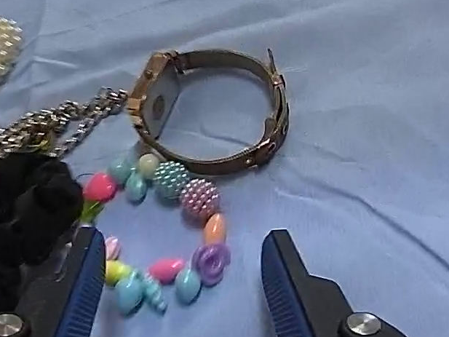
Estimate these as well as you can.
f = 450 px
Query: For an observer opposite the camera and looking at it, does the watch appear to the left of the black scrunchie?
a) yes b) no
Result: a
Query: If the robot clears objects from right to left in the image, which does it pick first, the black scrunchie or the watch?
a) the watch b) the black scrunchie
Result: a
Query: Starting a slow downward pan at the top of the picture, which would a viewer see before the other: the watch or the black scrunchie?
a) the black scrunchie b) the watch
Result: b
